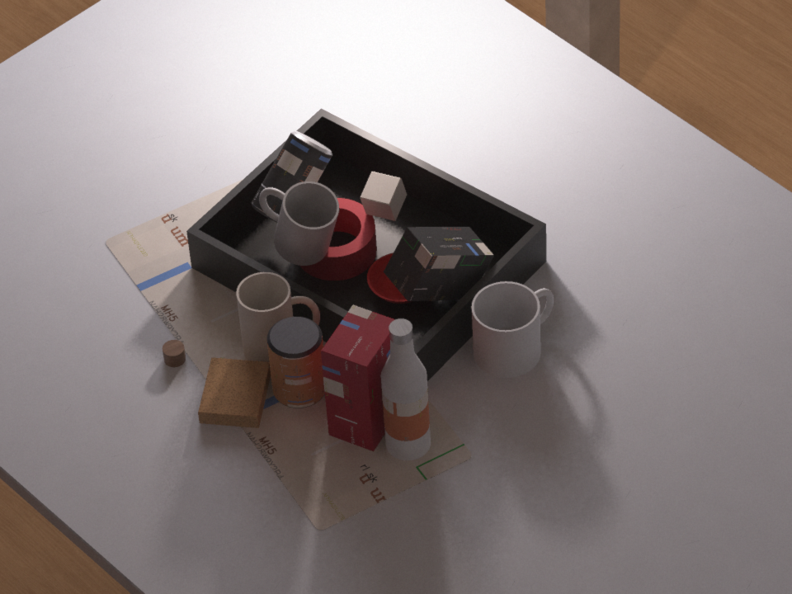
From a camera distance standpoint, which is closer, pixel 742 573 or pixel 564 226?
pixel 742 573

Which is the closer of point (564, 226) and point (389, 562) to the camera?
point (389, 562)

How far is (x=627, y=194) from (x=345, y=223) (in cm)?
40.7

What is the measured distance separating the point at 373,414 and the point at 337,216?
0.308 m

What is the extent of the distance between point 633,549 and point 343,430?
0.424 metres

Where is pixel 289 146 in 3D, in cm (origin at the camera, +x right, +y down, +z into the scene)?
(-14.7, -20.9, 443.4)

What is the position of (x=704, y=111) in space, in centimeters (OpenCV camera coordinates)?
(56.5, -33.9, 584.3)

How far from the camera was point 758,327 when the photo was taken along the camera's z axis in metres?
4.367

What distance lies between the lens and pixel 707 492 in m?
4.176

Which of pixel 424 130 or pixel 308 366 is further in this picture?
pixel 424 130

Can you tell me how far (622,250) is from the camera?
4.478 m

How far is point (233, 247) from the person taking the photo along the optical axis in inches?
177.54

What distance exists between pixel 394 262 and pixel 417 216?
0.660 ft

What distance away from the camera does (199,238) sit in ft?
14.521

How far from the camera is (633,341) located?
436.1cm

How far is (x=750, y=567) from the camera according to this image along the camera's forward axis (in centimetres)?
409.0

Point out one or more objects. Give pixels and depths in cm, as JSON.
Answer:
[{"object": "cylinder", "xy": [174, 353], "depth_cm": 435.3}, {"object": "can", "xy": [293, 168], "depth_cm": 442.7}]

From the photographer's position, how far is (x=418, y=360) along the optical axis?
4134 mm
